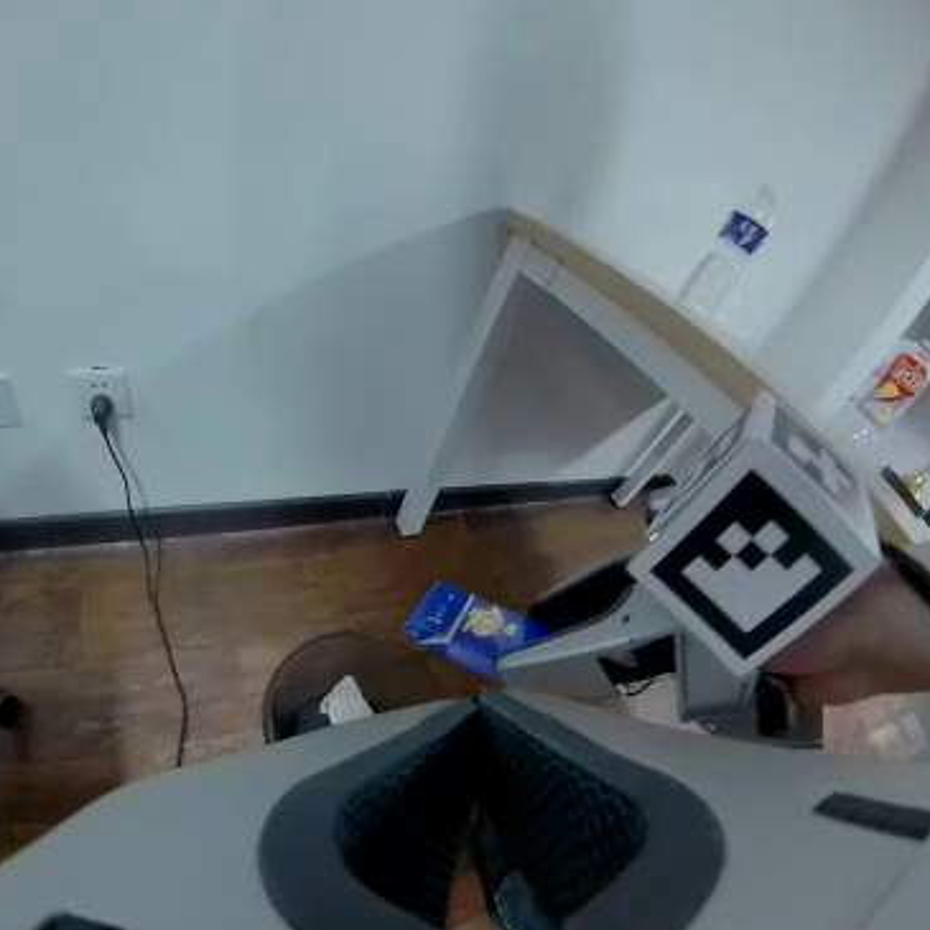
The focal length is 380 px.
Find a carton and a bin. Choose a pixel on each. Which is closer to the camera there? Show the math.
Carton: pixel (470, 620), depth ~ 23.5 cm
Bin: pixel (319, 684), depth ~ 64.1 cm
Comparison: 23.5 < 64.1
Answer: carton
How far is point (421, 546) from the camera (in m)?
0.959
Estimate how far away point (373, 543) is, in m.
0.904
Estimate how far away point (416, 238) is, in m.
0.486
